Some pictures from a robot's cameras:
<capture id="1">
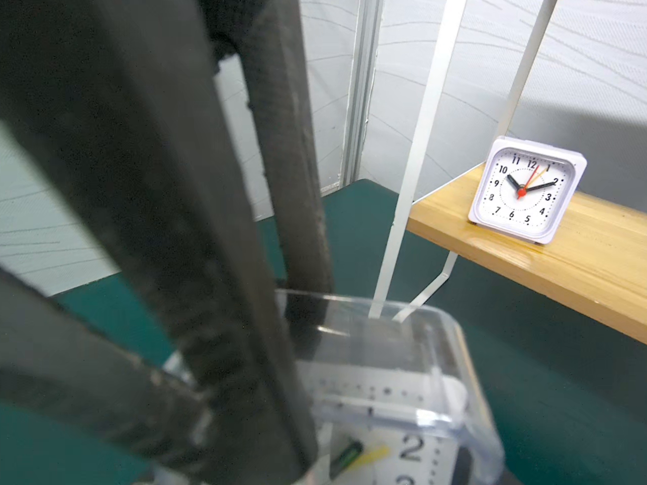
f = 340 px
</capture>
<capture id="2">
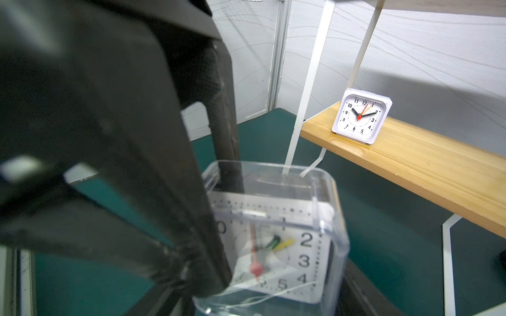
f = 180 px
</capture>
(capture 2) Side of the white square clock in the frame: right.
